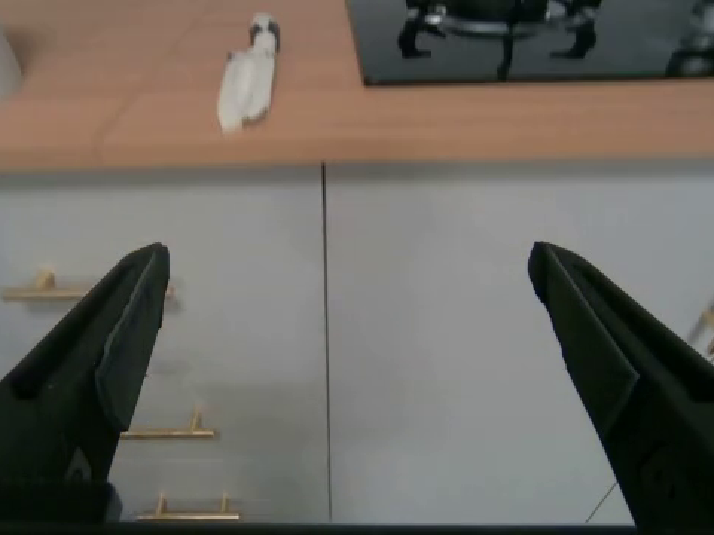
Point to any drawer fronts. (229, 329)
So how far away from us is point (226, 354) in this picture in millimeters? I'd estimate 501 mm.
